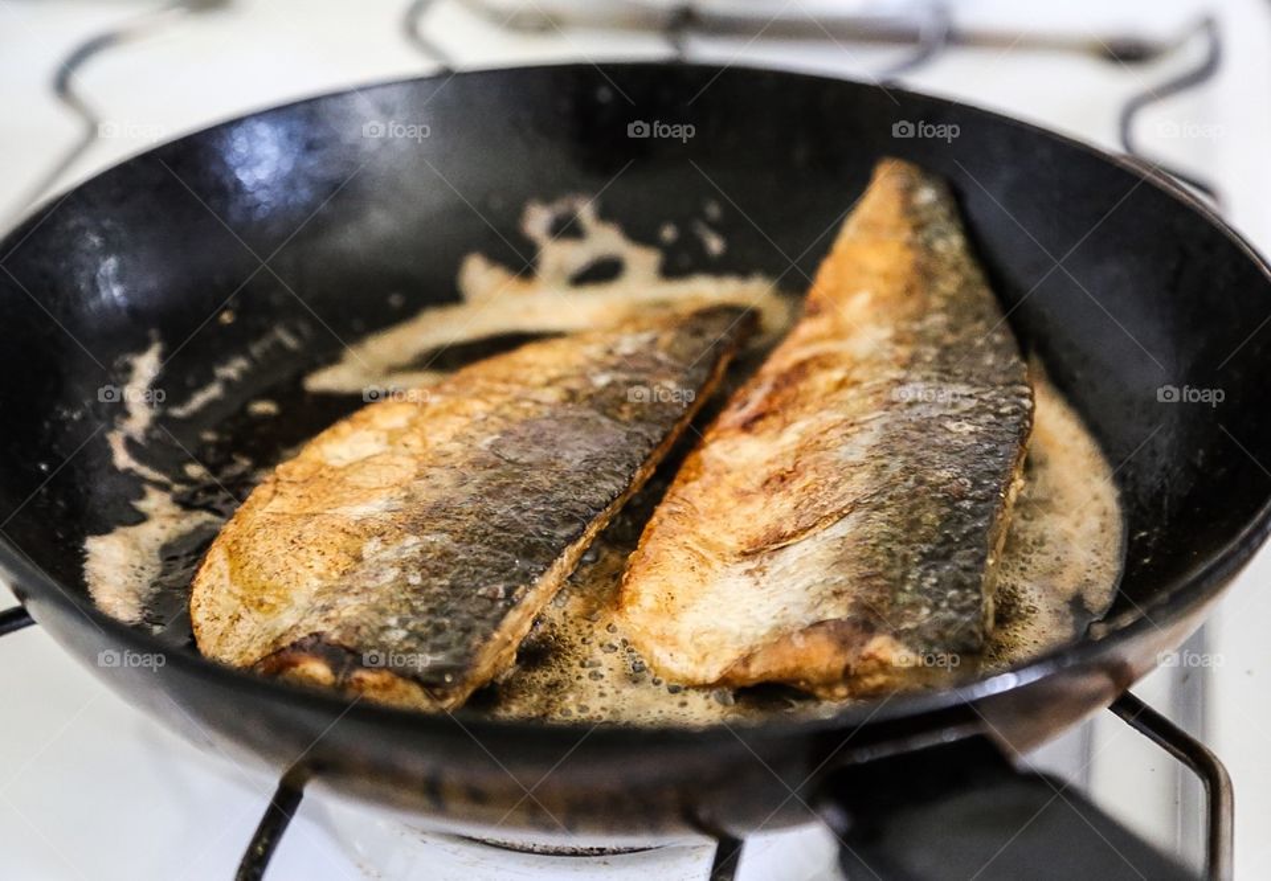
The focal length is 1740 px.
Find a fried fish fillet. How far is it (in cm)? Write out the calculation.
Location: (453, 509)
Endpoints: (223, 660), (751, 315)
Apparent size = sqrt((751 - 223)^2 + (660 - 315)^2) = 631 px
True size ≈ 13.5 cm
Distance from the camera = focal length * true size / apparent size = 1740 * 13.5 / 631 = 37.2 cm
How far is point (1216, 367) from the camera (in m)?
0.38
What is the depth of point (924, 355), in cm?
41.0
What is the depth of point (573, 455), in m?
0.39
